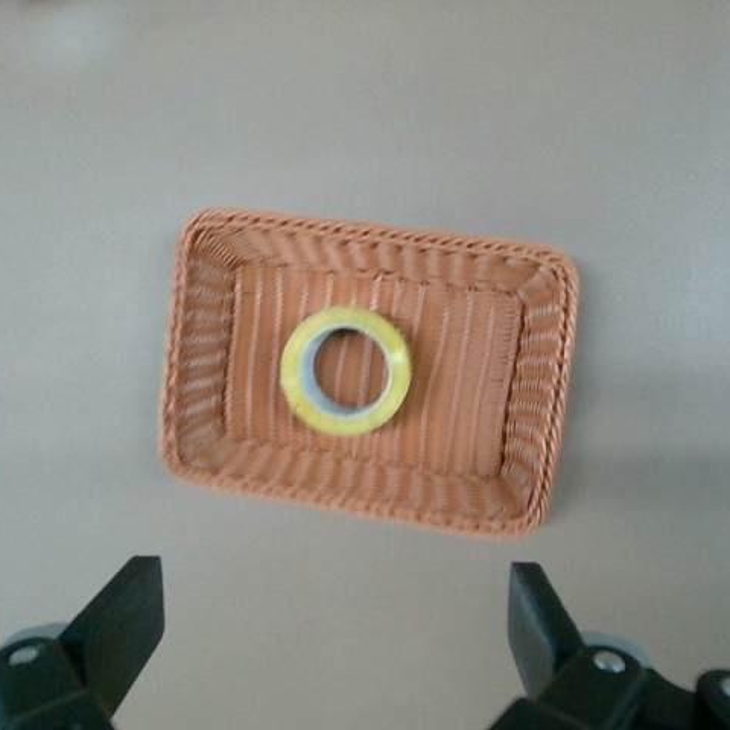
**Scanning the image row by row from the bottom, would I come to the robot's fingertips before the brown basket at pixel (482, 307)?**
yep

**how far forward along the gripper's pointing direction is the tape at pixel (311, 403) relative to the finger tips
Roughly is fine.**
37 cm

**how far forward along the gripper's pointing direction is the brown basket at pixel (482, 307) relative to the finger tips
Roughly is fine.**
38 cm

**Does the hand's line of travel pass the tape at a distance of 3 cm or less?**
nope

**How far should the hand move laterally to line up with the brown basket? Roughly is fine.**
right 11 cm

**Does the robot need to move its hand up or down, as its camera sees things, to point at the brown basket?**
up

